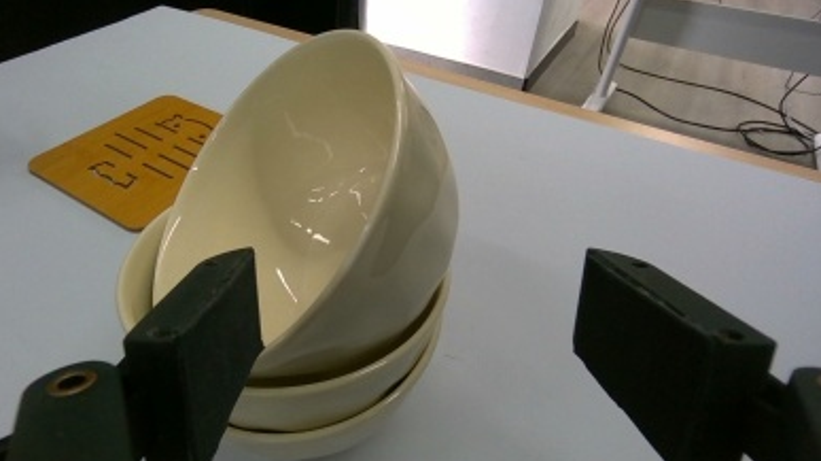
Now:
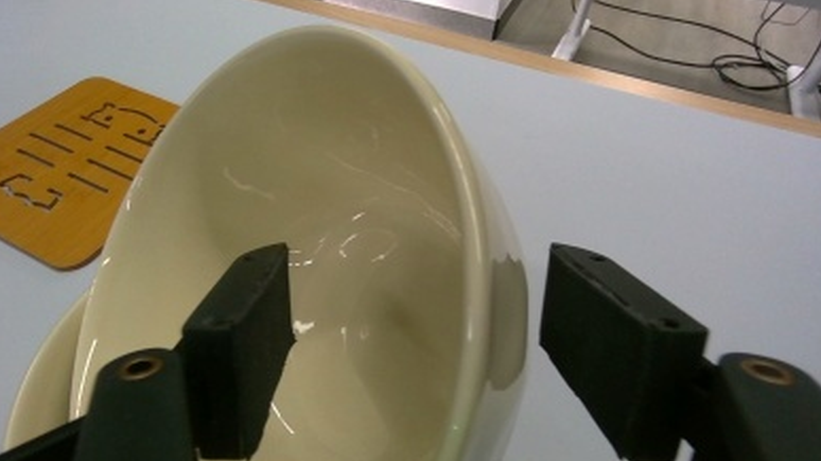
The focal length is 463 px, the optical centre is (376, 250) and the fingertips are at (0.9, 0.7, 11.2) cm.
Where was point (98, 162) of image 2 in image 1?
[166, 156]
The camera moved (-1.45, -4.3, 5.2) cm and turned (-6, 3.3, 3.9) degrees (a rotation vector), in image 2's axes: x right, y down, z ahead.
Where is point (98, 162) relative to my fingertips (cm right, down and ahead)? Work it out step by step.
Same point in image 1: (166, 156)
Lens distortion: small
Corrected for the turn = (166, 156) rotated by (6, -3.3, -3.9) degrees = (119, 117)
Shift in y = 117 - 162 = -45 px
Pixels from centre = 117 - 250 = -133 px
Depth = (focal length · move down - pixels from centre · move ahead) / shift = (463 · (-4.3) - (-133) · 5.2) / (-45) = (-1990.9 - (-691.6)) / (-45) = -1299.3 / (-45) = 28.9 cm
Right of the camera = (x - centre x) · depth / focal length = (98 - 376) · 28.9 / 463 = -17.4 cm
Down from the camera = (y - centre y) · depth / focal length = (162 - 250) · 28.9 / 463 = -5.5 cm
From the fingertips = (right, down, depth) - fingertips = (-17.4, -5.5, 28.9) - (0.9, 0.7, 11.2) = (-18.3, -6.2, 17.7) cm
If I closed now, would that point be between the fingertips? no
